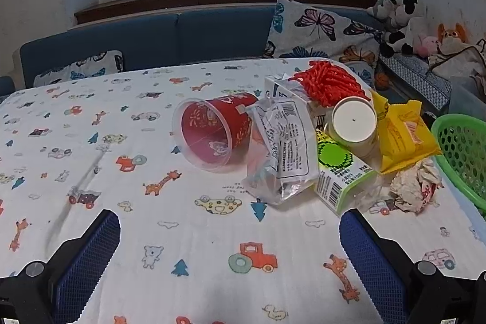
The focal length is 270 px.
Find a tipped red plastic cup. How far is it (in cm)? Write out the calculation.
Position in the image: (212, 128)
Edges: (212, 98), (223, 167)
Size in the image = √((223 - 212)² + (167 - 98)²) = 70 px
Real size ≈ 8.7 cm
Distance = focal length × real size / size in the image = 270 × 8.7 / 70 = 33.6 cm
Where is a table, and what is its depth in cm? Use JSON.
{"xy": [94, 144], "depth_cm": 40.7}
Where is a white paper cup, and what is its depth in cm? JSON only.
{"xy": [354, 121], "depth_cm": 27.8}
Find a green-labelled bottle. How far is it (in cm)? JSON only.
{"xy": [339, 173], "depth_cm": 26.0}
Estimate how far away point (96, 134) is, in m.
0.43
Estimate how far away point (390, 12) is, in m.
1.19
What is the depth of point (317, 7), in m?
1.36
